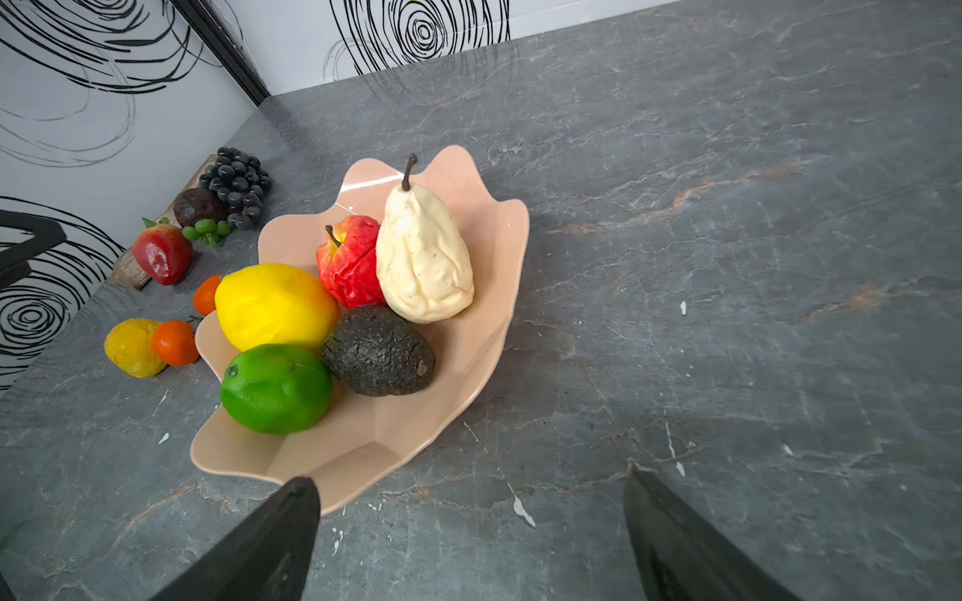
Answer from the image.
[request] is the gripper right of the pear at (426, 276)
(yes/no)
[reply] Yes
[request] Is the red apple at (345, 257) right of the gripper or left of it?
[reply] Left
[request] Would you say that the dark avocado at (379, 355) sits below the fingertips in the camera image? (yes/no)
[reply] No
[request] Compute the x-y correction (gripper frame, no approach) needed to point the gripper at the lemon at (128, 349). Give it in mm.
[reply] 328 mm left / 101 mm down
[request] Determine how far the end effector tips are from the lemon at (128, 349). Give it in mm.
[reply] 403 mm
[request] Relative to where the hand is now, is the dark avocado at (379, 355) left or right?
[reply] Left
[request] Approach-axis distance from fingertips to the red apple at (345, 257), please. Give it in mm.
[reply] 159 mm
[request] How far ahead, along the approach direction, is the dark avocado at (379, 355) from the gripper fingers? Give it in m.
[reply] 0.104 m
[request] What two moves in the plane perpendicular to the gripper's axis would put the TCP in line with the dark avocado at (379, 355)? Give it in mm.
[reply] 52 mm left / 32 mm down
